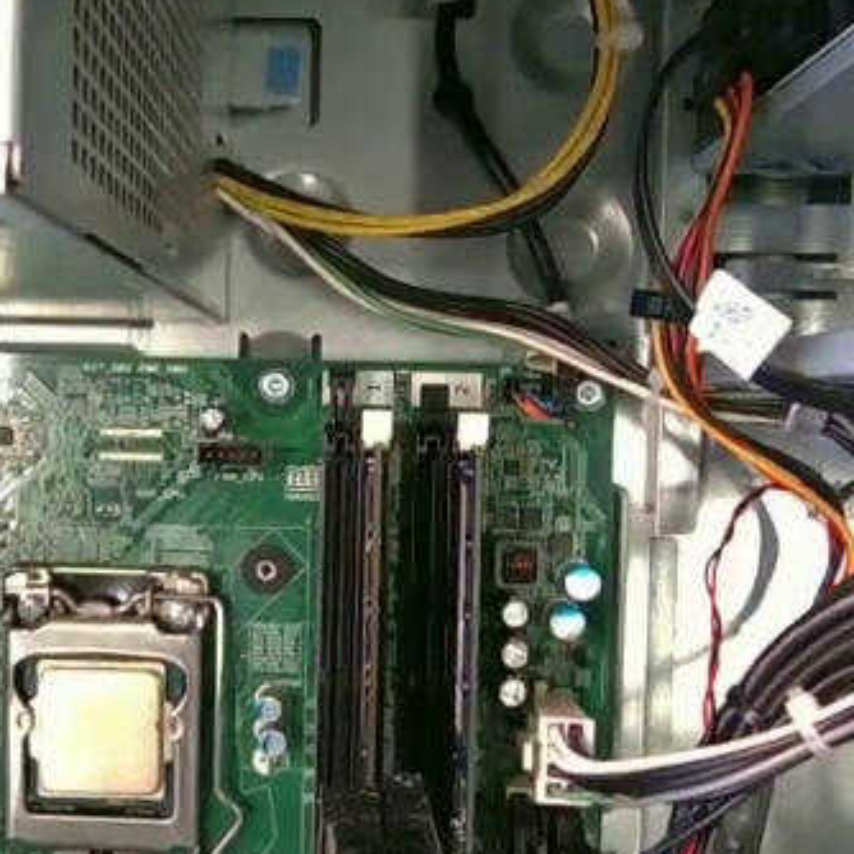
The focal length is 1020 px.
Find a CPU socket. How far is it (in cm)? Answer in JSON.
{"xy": [103, 650], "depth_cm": 23.5}
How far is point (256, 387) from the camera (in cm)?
23.8
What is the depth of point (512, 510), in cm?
23.4
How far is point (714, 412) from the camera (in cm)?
21.6
